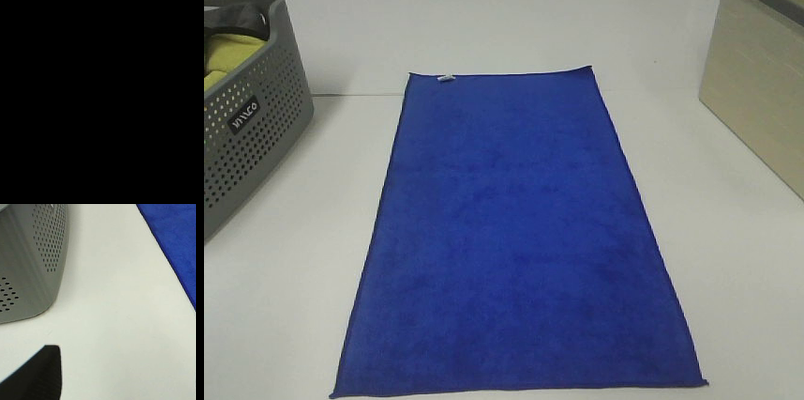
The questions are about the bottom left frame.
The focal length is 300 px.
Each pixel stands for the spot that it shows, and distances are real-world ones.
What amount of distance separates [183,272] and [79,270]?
178mm

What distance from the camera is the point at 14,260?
37.6cm

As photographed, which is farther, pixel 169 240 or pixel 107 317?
pixel 169 240

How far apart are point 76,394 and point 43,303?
14.4 cm

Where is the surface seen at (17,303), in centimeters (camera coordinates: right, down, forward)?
(-11.2, 0.2, 43.8)

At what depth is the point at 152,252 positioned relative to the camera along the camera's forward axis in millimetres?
516

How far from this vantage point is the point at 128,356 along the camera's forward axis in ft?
1.320

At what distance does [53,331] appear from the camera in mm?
451

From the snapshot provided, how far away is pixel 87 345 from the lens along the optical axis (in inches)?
16.75

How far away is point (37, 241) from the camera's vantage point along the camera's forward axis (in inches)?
15.97

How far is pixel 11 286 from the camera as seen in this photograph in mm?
409

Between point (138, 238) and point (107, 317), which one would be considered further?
point (138, 238)

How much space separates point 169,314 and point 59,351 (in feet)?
1.096

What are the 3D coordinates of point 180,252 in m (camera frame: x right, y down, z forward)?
(0.141, -0.086, 0.502)

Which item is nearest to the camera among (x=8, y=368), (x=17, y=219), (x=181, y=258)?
(x=17, y=219)

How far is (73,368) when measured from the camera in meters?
0.409

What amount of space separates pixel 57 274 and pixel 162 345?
20.5cm

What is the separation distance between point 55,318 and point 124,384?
15.2cm

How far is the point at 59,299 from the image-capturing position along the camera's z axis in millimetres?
489

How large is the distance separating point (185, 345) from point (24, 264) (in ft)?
0.773

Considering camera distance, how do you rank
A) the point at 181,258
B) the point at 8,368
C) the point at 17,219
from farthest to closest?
1. the point at 181,258
2. the point at 8,368
3. the point at 17,219

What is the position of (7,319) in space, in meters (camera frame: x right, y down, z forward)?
(-0.134, 0.025, 0.468)

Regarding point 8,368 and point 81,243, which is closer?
point 8,368
